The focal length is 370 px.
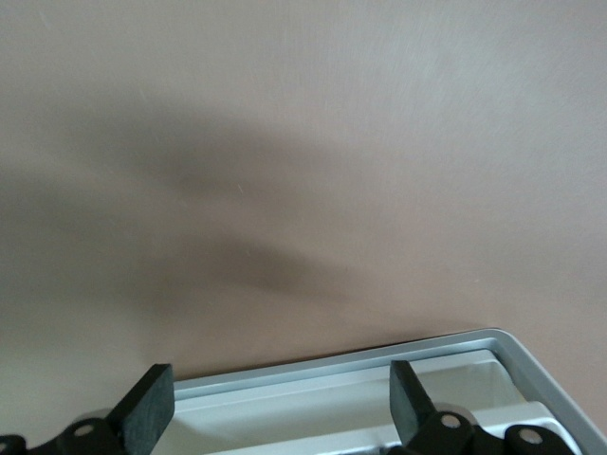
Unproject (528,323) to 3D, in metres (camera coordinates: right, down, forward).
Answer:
(0.165, 0.068, 0.270)

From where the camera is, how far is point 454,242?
247 millimetres

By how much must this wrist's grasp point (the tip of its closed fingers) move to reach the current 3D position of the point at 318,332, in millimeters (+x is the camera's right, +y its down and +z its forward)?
(19, 14, 114)

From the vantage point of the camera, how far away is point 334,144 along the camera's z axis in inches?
8.81

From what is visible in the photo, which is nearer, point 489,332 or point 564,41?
point 564,41

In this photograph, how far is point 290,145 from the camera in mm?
224

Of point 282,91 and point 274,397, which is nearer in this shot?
point 282,91

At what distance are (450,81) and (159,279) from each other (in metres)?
0.23

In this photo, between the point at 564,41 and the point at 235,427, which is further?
the point at 235,427

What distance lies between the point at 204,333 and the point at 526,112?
0.862 feet

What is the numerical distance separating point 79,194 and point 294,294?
159 mm

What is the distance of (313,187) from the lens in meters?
0.23

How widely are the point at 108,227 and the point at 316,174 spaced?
0.14m

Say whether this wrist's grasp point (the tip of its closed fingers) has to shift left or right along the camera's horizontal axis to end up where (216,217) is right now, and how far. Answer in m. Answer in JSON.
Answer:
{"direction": "left", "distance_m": 0.049}

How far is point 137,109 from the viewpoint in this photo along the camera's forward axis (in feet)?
0.72

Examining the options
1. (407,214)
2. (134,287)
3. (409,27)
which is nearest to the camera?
(409,27)

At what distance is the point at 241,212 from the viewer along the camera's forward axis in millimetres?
242

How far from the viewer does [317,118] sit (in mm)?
218

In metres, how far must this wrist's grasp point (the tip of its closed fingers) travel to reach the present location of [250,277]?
0.10

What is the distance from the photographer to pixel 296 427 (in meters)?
0.28

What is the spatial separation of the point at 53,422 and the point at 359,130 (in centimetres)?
35.1

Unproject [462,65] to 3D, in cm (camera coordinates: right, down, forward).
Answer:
(8.8, -9.3, 20.5)

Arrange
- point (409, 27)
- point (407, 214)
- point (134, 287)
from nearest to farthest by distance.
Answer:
point (409, 27) < point (407, 214) < point (134, 287)

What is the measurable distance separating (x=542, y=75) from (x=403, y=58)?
0.262 feet

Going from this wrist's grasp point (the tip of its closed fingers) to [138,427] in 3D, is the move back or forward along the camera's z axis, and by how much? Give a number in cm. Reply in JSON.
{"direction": "back", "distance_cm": 4.4}

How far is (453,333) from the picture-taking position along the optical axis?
275 mm

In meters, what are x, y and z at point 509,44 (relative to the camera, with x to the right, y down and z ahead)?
(0.112, -0.103, 0.200)
